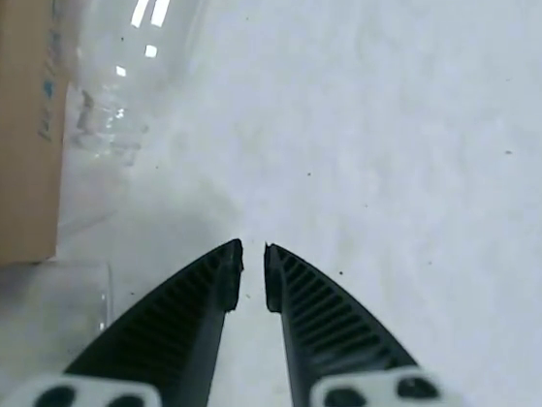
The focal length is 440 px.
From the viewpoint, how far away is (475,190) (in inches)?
7.92

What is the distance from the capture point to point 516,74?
8.33 inches

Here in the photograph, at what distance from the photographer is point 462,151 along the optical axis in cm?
20.0

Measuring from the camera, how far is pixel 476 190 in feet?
0.66

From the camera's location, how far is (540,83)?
0.22 meters

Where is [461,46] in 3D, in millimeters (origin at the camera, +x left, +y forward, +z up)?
(-89, 204, 74)

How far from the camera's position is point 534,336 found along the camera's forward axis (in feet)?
0.67

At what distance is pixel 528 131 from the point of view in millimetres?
211

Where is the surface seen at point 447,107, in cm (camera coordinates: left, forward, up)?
(-8.1, 20.1, 4.4)

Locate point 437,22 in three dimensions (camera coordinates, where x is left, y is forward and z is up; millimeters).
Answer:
(-77, 201, 84)

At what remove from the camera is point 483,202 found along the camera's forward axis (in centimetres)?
20.2

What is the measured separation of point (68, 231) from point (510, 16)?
0.22 meters

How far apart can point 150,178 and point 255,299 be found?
0.204ft

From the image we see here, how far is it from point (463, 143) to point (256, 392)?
0.460ft

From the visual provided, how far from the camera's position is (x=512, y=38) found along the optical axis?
21.2cm

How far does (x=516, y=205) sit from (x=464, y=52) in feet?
0.25
